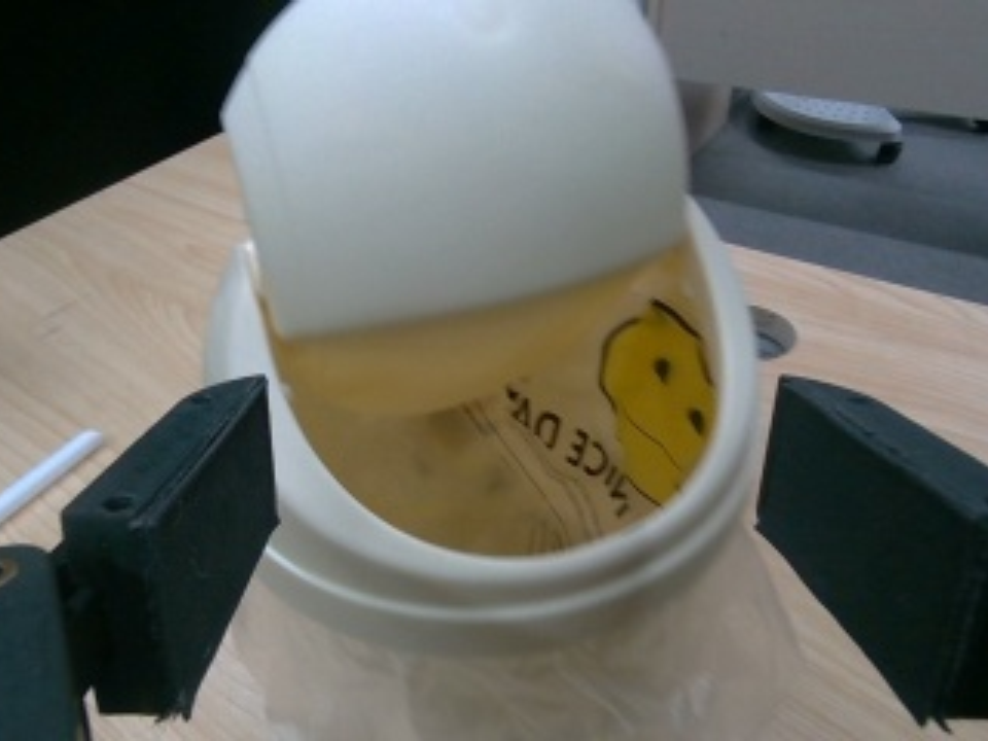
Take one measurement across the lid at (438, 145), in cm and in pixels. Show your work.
Real size ≈ 8.4 cm
Edges: (243, 180), (674, 104)
Size in the image = √((674 − 243)² + (180 − 104)²) = 438 px
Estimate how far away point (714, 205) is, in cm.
158.5
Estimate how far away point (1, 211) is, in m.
1.27
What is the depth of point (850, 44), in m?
1.16
